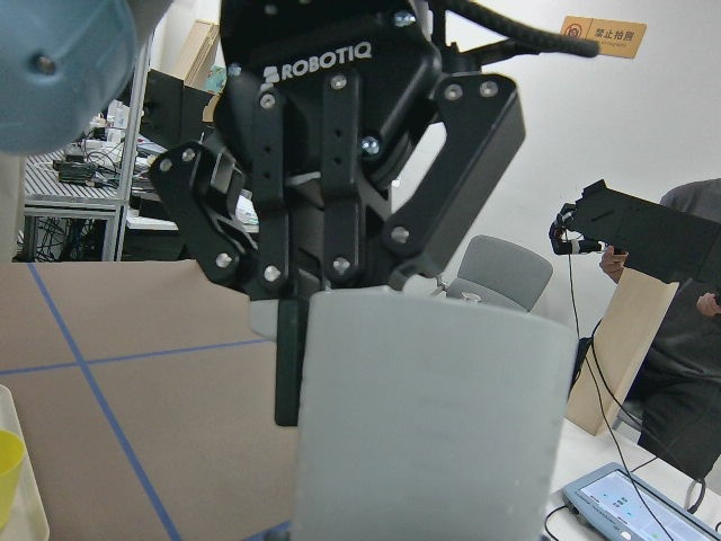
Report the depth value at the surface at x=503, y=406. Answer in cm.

Approx. 12.1 cm.

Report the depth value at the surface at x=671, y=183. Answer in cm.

Approx. 230.4 cm.

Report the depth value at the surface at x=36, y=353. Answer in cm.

Approx. 79.2 cm.

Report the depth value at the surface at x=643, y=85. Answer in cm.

Approx. 236.1 cm.

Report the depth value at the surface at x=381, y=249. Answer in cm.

Approx. 16.4 cm.

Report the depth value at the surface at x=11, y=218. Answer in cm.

Approx. 147.5 cm.

